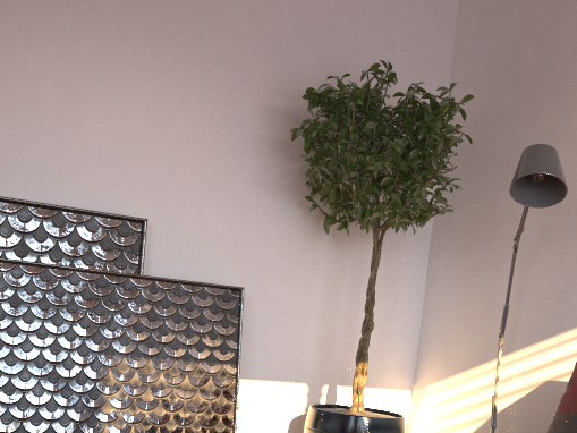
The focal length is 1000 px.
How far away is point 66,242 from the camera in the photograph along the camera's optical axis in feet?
12.9

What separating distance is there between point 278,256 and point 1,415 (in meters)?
1.42

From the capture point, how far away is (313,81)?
4585 millimetres

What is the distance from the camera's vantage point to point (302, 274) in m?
4.54

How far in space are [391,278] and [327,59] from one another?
41.4 inches

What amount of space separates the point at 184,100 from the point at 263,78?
0.39 metres

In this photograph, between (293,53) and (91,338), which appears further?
(293,53)

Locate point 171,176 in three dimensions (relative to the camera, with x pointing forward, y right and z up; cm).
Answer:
(424, -48, 16)

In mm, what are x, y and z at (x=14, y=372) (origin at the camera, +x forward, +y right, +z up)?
(3683, -1008, -572)

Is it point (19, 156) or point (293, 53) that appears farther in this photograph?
point (293, 53)

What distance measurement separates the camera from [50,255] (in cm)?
389

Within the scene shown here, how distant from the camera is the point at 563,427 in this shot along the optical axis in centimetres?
297

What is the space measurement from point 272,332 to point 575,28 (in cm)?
182

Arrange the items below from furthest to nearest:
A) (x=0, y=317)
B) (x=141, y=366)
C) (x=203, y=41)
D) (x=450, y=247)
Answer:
(x=450, y=247), (x=203, y=41), (x=141, y=366), (x=0, y=317)

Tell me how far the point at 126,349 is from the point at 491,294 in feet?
5.38

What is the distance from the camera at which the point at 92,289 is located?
3.88 metres

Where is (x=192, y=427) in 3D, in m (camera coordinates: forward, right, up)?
(4.00, -0.39, -0.85)

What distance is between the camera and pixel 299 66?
455cm

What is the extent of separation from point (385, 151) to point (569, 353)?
1.10 metres

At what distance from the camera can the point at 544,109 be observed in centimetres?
435

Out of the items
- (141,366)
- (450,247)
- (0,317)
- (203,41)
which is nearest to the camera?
(0,317)

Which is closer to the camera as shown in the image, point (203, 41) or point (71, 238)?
point (71, 238)

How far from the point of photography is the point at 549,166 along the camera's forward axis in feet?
11.1
